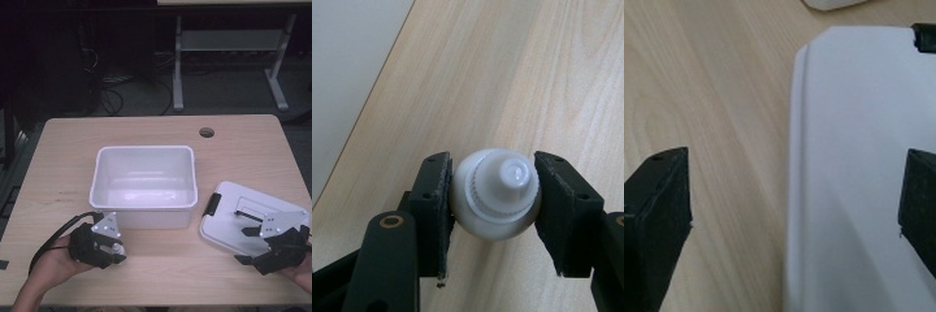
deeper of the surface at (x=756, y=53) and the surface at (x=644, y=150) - the surface at (x=756, y=53)
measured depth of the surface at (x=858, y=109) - 15.4 cm
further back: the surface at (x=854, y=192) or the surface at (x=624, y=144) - the surface at (x=624, y=144)
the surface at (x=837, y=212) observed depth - 13.4 cm
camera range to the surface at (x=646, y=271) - 6.8 cm
